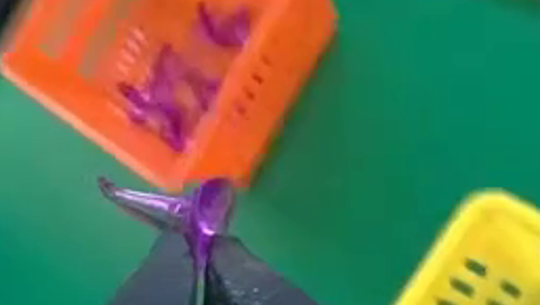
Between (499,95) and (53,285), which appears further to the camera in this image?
(53,285)

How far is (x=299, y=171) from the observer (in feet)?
0.995

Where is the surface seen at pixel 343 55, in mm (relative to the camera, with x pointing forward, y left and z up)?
(310, -30, 42)

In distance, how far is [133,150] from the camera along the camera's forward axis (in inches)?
11.36

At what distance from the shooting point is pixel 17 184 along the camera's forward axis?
0.400m

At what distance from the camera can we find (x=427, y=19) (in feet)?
0.968

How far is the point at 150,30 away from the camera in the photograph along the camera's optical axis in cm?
37.2

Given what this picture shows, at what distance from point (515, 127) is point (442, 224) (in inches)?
1.69

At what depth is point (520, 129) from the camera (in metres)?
0.263

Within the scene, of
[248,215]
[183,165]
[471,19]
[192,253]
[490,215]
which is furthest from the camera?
[248,215]

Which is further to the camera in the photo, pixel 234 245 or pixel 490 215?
pixel 490 215

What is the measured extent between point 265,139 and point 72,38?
0.437 ft

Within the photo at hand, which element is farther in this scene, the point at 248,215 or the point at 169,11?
the point at 169,11

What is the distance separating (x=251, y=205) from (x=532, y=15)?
0.133 meters

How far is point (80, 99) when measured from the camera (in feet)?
1.171

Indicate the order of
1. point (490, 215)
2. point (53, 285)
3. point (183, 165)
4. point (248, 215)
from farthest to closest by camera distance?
point (53, 285)
point (248, 215)
point (183, 165)
point (490, 215)

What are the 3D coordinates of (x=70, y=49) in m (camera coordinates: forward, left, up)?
(0.367, 0.110, 0.057)

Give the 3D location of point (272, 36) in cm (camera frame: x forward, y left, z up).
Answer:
(27.2, 0.0, 4.5)

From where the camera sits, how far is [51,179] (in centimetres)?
38.5

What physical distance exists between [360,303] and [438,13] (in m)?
0.120

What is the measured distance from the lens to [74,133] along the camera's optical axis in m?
0.388

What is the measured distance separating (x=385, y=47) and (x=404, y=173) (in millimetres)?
57

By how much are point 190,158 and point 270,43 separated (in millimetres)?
55
